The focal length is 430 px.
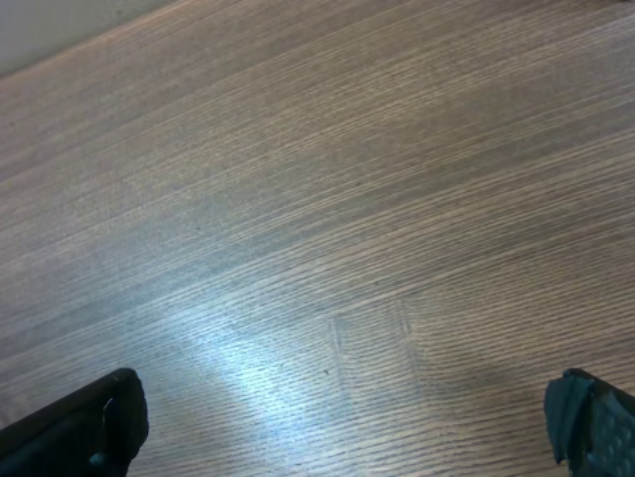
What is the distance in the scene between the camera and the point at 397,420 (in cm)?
19.7

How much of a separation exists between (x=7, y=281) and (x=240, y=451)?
0.213 metres

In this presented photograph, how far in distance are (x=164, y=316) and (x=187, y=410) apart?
5.6cm

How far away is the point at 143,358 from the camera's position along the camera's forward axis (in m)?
0.255

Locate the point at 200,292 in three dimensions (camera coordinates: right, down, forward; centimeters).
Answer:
(-6.8, 3.1, 25.7)

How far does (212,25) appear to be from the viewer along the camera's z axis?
0.329 m

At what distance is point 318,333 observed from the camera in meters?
0.224

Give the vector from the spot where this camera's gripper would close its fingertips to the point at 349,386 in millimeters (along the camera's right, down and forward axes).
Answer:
(9, 38, 115)

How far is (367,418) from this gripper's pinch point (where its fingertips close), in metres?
0.120

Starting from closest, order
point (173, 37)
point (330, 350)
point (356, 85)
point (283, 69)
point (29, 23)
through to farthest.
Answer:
point (330, 350)
point (356, 85)
point (283, 69)
point (173, 37)
point (29, 23)

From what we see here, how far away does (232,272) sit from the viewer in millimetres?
254

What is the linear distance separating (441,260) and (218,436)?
5.74 inches

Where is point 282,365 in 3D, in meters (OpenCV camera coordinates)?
(-0.018, 0.066, 0.225)

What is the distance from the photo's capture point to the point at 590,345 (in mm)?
179

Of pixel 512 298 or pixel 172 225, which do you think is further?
pixel 172 225

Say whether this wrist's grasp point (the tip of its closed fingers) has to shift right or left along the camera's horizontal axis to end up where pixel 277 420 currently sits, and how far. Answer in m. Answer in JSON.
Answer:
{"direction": "left", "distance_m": 0.027}

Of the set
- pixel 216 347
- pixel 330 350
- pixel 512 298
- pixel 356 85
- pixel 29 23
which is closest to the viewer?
pixel 512 298

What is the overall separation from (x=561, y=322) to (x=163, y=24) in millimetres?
351

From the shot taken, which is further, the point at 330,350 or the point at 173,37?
the point at 173,37

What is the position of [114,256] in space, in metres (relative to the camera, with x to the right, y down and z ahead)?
(-0.130, 0.012, 0.288)

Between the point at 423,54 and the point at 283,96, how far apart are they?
0.093 metres

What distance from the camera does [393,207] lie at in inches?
9.15

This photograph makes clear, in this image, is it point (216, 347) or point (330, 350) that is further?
point (216, 347)

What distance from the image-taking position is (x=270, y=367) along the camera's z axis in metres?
0.227

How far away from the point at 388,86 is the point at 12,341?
11.44 inches

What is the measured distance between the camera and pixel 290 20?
0.304 m

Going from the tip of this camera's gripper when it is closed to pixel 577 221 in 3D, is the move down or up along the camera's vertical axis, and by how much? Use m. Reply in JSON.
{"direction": "up", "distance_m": 0.042}
